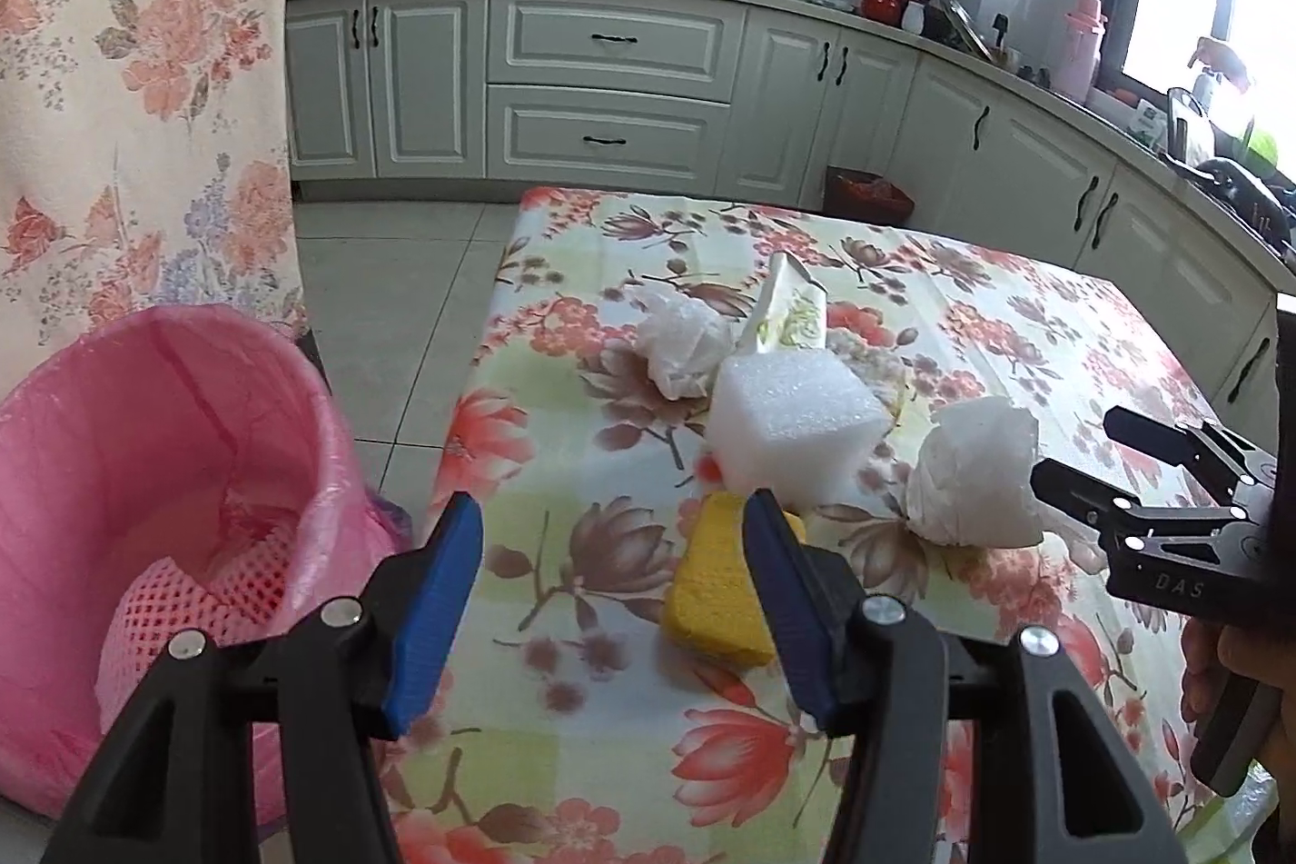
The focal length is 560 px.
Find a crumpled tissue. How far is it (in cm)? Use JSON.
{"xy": [685, 345], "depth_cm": 29.3}
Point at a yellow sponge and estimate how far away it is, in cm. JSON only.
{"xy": [712, 604], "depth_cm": 19.4}
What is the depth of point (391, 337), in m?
1.253
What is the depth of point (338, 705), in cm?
5.6
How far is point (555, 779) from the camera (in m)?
0.164
